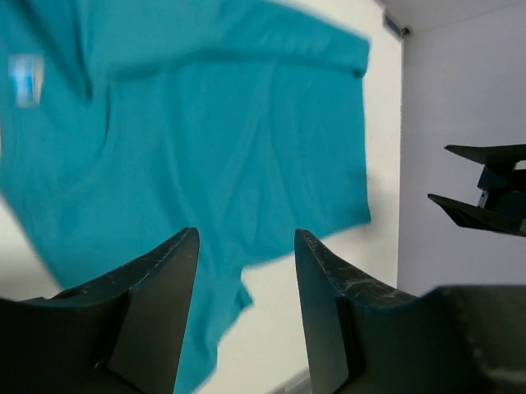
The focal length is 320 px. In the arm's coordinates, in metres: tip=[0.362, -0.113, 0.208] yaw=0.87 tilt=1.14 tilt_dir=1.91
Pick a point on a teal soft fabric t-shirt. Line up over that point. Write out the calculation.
Teal soft fabric t-shirt: at (209, 115)
Where the gripper would land: (91, 222)
Offset right in the image: about 0.123 m
Offset up in the image: about 0.117 m
Image right, in the arm's axes = (cos(yaw), sin(yaw)) = (cos(0.87), sin(0.87)) = (0.645, 0.764)
Image up, in the arm's axes = (-sin(yaw), cos(yaw)) = (-0.764, 0.645)
Move = offset right * image right + offset up * image up = 0.123 * (0.645, 0.764) + 0.117 * (-0.764, 0.645) = (-0.010, 0.169) m
Goal = tip + move = (0.362, -0.113) + (-0.010, 0.169) = (0.352, 0.056) m
Distance to move = sqrt((-0.010)^2 + 0.169^2) = 0.169 m
Lined up before the move (within 0.02 m)? 0.169 >= 0.02, so no
